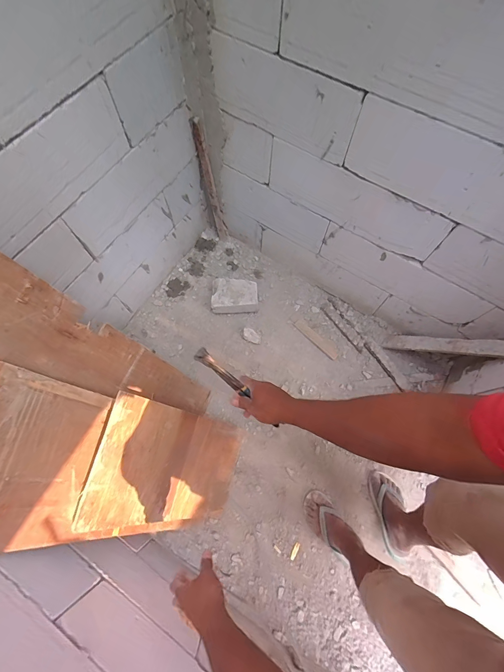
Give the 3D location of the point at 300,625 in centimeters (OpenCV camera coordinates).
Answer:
(15.4, 92.6, 99.0)

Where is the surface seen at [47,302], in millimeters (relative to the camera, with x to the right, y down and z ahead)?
(-446, -74, 676)

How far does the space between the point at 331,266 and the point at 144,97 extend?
2.794ft

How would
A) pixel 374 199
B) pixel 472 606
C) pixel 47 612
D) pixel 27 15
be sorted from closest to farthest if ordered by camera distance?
pixel 47 612 → pixel 27 15 → pixel 374 199 → pixel 472 606

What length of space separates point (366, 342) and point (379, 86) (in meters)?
0.905

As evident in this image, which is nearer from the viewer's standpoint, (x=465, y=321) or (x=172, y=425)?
(x=172, y=425)

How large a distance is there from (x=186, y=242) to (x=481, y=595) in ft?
5.635

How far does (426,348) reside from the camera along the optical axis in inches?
46.55

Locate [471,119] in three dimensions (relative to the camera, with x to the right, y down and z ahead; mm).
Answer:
(470, -465, 665)

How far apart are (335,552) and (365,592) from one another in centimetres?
37.5

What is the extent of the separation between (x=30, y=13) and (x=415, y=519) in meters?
1.512

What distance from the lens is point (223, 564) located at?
1.048 metres

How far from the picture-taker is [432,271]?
1027 millimetres

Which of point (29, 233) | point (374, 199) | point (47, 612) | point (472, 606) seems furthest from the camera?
point (472, 606)

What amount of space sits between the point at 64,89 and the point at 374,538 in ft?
5.200

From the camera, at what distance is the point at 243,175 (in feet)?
3.871

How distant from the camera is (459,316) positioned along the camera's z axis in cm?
110.5

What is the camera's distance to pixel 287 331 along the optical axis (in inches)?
54.41

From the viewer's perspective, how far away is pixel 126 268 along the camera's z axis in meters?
1.195

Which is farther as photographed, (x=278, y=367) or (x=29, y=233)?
(x=278, y=367)

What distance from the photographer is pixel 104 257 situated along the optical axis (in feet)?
3.493

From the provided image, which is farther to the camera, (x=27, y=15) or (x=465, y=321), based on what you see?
(x=465, y=321)

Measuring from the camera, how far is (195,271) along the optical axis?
1.484 m
